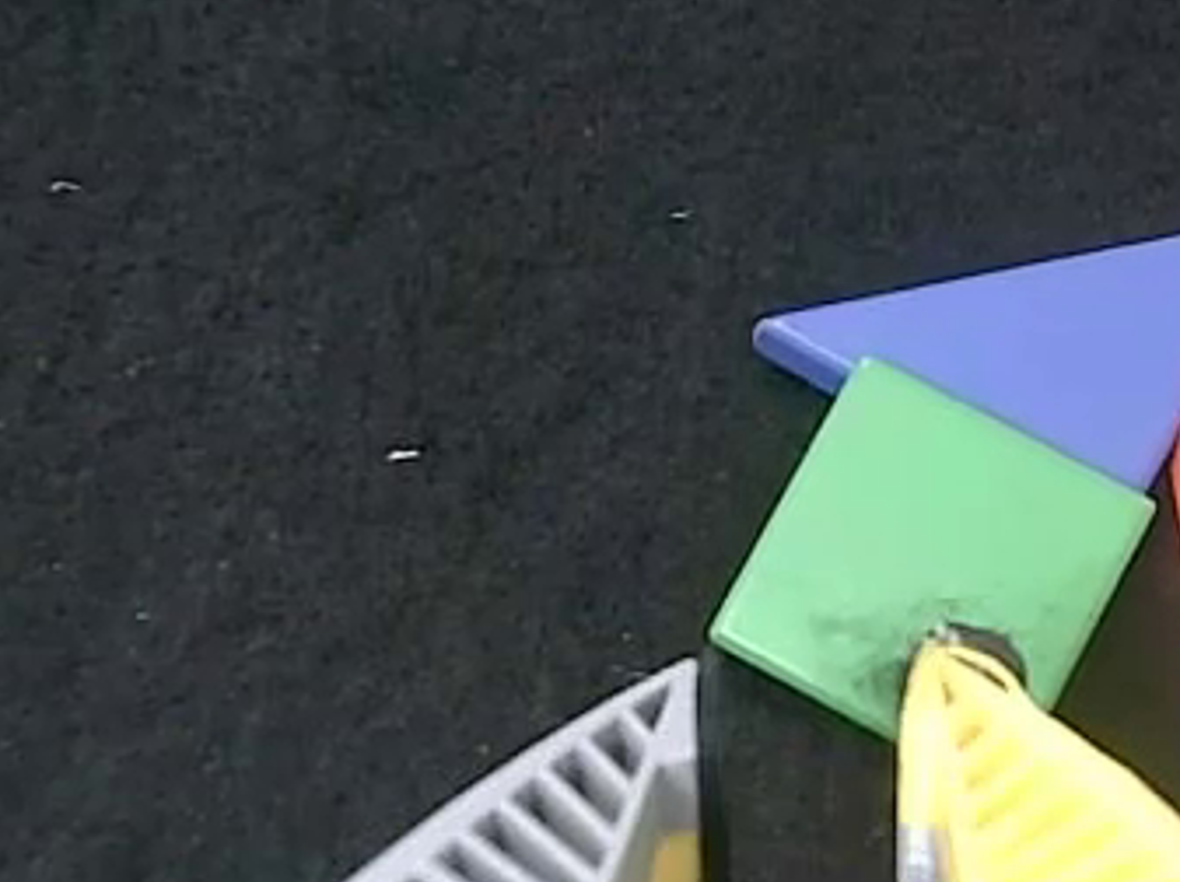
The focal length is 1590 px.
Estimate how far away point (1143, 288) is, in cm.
18.1
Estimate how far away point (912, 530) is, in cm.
16.2
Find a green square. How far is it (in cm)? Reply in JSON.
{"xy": [926, 512], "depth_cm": 16.2}
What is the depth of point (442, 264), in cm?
18.5
